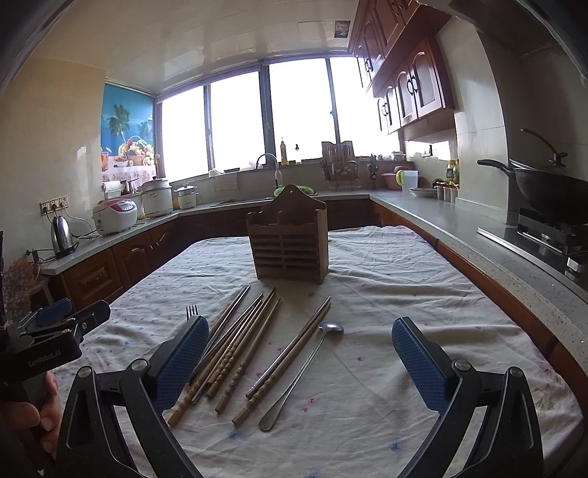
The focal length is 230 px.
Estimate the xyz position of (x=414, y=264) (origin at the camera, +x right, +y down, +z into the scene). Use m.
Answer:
(0.254, 0.026, 0.451)

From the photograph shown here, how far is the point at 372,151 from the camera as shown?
192.1 cm

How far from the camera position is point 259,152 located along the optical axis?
2055mm

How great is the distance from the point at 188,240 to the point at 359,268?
1525mm

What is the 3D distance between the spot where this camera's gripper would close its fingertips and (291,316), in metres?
0.21

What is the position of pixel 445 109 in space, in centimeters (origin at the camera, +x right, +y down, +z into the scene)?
(65.2, -63.3, 69.4)

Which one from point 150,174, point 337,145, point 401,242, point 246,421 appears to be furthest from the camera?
point 150,174

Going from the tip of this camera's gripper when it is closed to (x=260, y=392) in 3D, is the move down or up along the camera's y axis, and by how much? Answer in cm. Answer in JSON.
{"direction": "down", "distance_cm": 10.3}

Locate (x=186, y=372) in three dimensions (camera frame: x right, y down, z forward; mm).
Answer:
(-47, 50, 77)

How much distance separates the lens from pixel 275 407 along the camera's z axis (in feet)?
0.59

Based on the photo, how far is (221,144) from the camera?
6.742 ft

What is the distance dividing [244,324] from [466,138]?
3.354 feet

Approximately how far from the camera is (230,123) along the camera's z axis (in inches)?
77.75

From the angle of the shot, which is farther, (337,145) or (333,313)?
(337,145)

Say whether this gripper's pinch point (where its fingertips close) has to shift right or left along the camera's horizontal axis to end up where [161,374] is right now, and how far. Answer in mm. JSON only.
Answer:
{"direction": "left", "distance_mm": 49}

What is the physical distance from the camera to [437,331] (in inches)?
9.35

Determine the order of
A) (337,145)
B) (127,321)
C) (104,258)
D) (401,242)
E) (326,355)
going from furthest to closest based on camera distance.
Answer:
(337,145), (104,258), (401,242), (127,321), (326,355)

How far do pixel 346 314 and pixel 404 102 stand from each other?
143.3cm

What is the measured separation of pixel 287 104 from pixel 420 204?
1.71m

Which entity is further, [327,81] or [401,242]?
[327,81]

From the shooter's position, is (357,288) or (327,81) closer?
(357,288)

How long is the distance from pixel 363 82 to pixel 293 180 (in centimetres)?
112.1

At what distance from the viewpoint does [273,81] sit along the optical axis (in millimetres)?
1788

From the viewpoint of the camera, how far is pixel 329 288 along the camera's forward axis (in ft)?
1.32

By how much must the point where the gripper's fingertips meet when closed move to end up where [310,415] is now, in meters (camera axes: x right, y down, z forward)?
(0.010, 0.113, 0.039)

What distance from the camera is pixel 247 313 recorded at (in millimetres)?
341

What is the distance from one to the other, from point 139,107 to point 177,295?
98.00 inches
